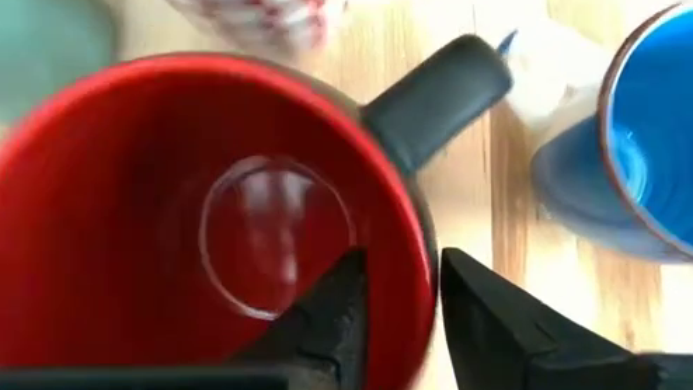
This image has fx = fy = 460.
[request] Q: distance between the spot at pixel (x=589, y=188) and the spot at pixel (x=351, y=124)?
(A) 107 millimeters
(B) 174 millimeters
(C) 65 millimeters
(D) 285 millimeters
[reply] A
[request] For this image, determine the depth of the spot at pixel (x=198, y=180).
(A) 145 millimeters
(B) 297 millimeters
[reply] A
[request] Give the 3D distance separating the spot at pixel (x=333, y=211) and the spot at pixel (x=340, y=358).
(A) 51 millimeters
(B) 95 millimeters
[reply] B
